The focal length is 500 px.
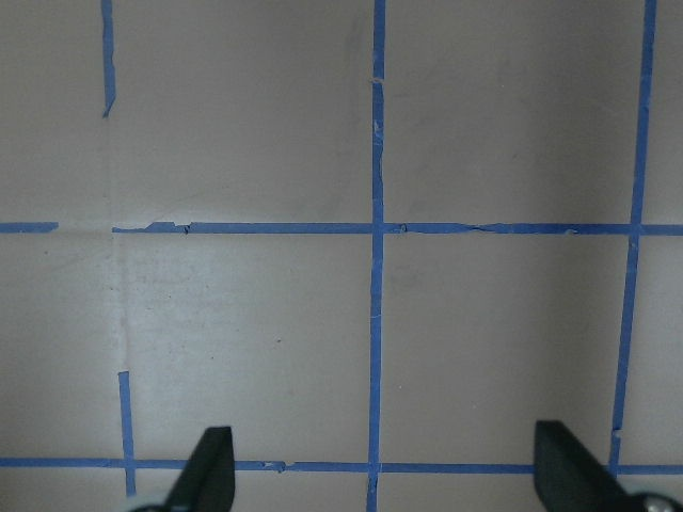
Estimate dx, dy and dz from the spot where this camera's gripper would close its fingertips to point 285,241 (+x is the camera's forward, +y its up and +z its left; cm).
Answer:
(30.6, 7.1, 6.6)

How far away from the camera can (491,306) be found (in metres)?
0.471

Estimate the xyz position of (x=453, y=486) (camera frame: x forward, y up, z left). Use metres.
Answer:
(0.497, -0.232, -0.110)

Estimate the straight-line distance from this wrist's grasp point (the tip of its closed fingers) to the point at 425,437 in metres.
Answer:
0.359

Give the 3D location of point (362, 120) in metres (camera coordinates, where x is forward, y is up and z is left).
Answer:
(0.450, 0.123, -0.017)

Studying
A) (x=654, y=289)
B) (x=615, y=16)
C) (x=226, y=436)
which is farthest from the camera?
(x=654, y=289)

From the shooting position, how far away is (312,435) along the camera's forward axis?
19.38 inches

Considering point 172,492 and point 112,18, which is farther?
point 112,18

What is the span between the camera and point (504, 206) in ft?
1.502

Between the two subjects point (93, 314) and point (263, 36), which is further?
point (93, 314)

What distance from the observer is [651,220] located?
1.500ft

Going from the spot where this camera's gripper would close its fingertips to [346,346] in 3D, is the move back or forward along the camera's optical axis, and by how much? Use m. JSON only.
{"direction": "forward", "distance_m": 0.319}

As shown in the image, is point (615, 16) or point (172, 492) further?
point (615, 16)

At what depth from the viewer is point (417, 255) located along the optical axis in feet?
1.528

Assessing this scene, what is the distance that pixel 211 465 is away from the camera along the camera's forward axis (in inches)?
4.85

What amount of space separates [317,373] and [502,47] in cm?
34.5

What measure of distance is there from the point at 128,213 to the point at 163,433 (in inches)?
8.66

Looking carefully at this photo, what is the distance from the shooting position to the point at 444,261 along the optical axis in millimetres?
466

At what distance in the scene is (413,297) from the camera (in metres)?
0.471

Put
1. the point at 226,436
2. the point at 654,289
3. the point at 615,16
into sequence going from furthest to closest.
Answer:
the point at 654,289, the point at 615,16, the point at 226,436

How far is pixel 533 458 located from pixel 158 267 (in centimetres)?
41.1

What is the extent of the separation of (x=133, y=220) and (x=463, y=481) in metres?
0.411

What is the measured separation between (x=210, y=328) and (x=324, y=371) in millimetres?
118

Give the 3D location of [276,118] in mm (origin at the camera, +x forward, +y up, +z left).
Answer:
(451, 125, 61)

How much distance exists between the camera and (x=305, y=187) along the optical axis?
18.07 inches

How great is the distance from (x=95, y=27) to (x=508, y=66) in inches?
14.59

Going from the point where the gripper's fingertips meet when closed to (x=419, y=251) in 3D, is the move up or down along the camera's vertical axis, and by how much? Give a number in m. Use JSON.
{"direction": "up", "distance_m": 0.062}
